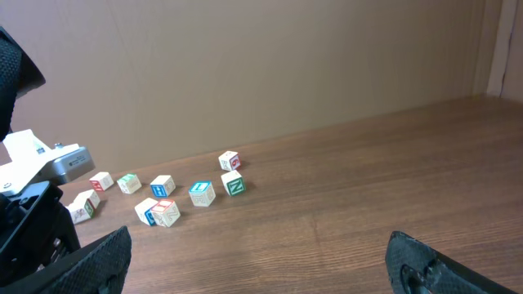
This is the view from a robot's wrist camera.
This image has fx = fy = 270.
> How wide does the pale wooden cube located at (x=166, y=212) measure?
Just about 0.043 meters.
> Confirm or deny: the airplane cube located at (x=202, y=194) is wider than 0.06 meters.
No.
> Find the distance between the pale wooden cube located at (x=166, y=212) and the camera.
That's 0.412 meters.
